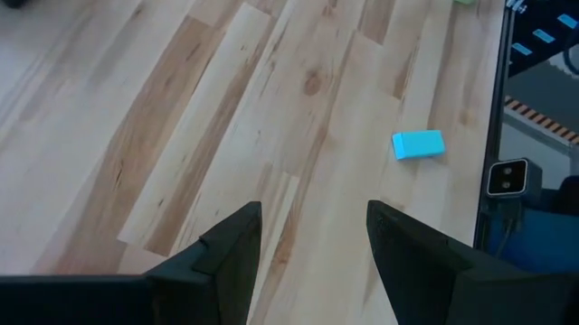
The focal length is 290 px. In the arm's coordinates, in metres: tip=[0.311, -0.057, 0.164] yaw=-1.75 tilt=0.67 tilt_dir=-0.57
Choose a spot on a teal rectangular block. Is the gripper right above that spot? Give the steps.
Teal rectangular block: pixel (419, 143)
Where the gripper would land: (247, 234)
Gap right in the picture ≈ 0.195 m
Gap up in the picture ≈ 0.103 m
Picture right, in the arm's axes = (cos(yaw), sin(yaw)) = (cos(-1.75), sin(-1.75)) = (-0.178, -0.984)
Picture up, in the arm's axes = (-sin(yaw), cos(yaw)) = (0.984, -0.178)
Move = gap right · picture right + gap up · picture up = 0.195 · (-0.178, -0.984) + 0.103 · (0.984, -0.178) = (0.067, -0.210) m
Target = tip + move = (0.311, -0.057) + (0.067, -0.210) = (0.378, -0.267) m
Length of the move = √(0.067² + (-0.210)²) = 0.220 m
Lined up (within 0.02 m)? 0.220 ≥ 0.02, so no
